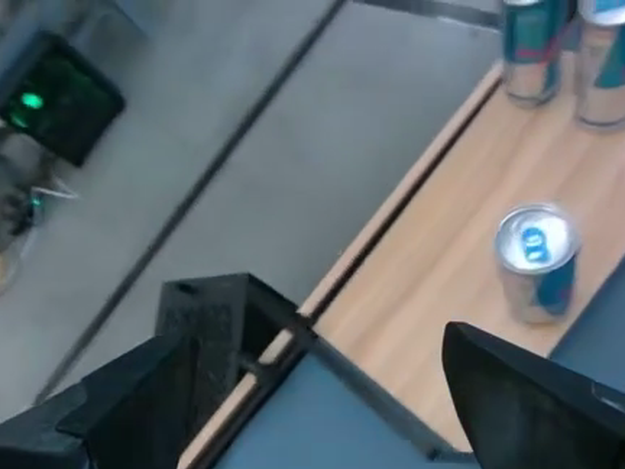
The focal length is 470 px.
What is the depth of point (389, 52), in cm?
156.2
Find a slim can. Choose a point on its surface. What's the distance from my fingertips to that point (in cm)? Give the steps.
Where the fingertips would meet: at (320, 347), depth ≈ 11.0 cm
Slim can: at (524, 51), depth ≈ 42.1 cm
Ahead = object depth − fingertip depth = 42.1 − 11.0 = 31.1 cm
Right of the fingertips ≈ 21.5 cm
Down from the fingertips ≈ -21.3 cm
Distance = √(ahead² + right² + down²) = √(31.1² + 21.5² + (-21.3)²) = 43.4 cm
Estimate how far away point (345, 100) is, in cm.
157.9
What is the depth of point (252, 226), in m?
1.571
